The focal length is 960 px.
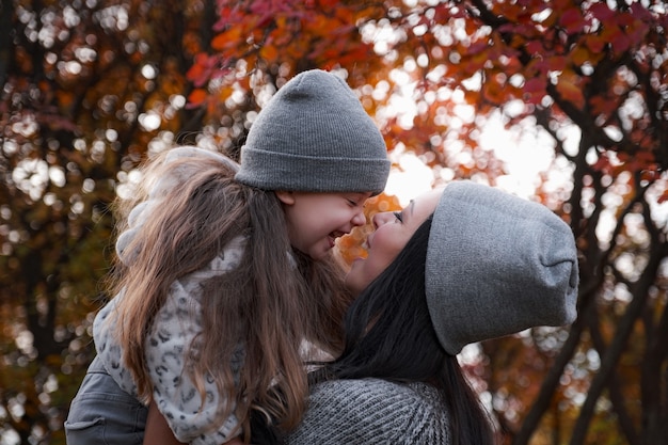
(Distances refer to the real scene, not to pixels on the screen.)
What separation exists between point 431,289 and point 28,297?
3663 millimetres

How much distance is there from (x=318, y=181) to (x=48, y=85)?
3.72 metres

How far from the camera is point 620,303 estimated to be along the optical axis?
718cm

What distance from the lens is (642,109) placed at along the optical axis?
4.58 m

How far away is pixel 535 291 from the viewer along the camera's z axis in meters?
2.57

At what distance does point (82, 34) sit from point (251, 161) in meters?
3.83

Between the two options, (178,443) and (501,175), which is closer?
(178,443)

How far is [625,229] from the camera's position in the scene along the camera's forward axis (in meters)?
6.77

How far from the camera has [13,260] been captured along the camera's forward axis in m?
5.64

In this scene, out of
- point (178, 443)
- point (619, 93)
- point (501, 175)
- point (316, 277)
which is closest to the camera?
point (178, 443)

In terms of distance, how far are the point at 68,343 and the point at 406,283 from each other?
3478 millimetres

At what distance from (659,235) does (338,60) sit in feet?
5.86

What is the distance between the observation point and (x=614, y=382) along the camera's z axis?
5.14 m

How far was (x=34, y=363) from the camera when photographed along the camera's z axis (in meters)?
5.39

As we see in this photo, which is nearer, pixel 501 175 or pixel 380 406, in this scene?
pixel 380 406

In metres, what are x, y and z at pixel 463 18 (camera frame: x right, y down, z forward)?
(0.53, -0.84, 3.94)

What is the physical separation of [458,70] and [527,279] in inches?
69.0

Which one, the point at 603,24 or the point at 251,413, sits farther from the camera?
the point at 603,24

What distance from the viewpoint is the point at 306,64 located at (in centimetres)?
484

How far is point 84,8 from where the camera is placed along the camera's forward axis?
5.99m

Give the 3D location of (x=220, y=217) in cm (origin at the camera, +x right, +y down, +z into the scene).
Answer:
(-30, -1, 253)

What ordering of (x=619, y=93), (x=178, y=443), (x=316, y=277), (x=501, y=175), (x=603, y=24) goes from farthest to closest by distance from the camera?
(x=501, y=175) > (x=619, y=93) > (x=603, y=24) > (x=316, y=277) > (x=178, y=443)

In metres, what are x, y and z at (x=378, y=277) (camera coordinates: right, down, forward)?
(0.13, 0.16, 2.79)
